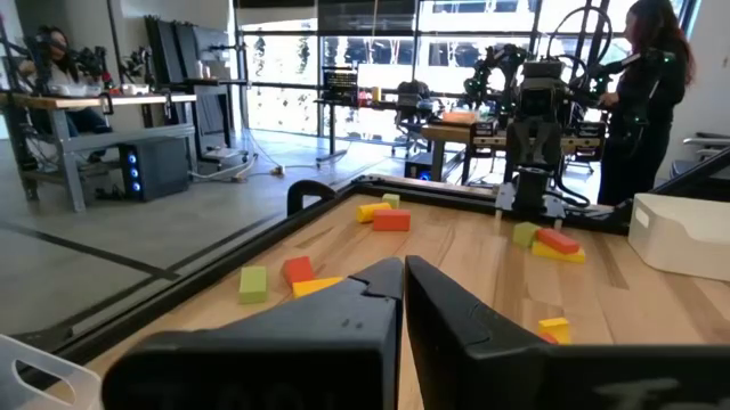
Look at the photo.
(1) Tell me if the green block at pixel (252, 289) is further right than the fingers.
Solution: No.
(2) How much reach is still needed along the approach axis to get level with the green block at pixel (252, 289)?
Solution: The gripper's remaining advance to be level with the green block at pixel (252, 289) is 267 mm.
